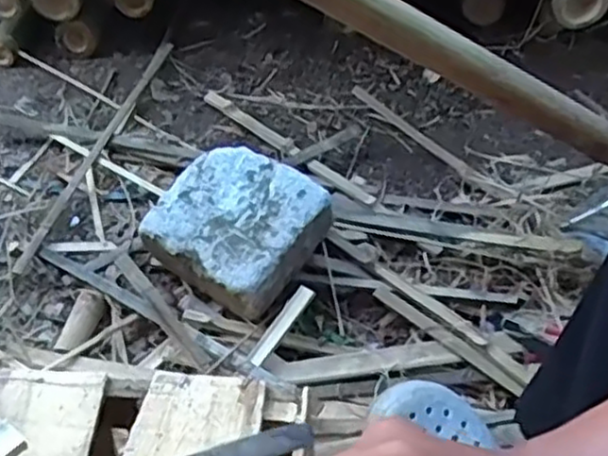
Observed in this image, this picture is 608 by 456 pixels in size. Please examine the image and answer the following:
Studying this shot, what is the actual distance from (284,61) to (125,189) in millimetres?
392

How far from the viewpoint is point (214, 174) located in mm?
971

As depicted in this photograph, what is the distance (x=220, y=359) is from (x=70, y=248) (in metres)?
0.310

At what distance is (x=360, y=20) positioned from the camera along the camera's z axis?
28.55 inches

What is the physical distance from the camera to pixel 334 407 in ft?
2.813

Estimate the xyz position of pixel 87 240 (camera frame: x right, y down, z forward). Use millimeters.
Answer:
(-320, 18, 1044)

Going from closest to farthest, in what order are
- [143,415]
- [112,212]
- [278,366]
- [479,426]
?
1. [143,415]
2. [479,426]
3. [278,366]
4. [112,212]

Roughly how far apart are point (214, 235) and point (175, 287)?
4.83 inches

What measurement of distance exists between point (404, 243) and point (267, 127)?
0.318 meters

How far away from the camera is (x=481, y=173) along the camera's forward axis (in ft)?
3.671

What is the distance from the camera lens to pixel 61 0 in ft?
4.093

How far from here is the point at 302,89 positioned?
125.9 centimetres

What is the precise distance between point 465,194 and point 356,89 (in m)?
0.266

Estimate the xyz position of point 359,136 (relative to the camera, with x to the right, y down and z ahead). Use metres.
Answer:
(0.089, -0.148, 1.177)

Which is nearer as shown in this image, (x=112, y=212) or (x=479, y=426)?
(x=479, y=426)

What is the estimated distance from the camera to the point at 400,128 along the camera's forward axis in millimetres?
1189

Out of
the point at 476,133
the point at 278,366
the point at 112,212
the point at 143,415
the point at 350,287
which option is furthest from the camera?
the point at 476,133

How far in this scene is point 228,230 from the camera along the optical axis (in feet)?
3.023

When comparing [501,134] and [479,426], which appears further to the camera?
[501,134]

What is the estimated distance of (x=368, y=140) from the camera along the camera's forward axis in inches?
46.40

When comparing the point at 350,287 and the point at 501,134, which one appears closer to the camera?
the point at 350,287

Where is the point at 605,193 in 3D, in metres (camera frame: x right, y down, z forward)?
(0.422, -0.049, 1.051)

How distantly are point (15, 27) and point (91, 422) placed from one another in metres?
0.997
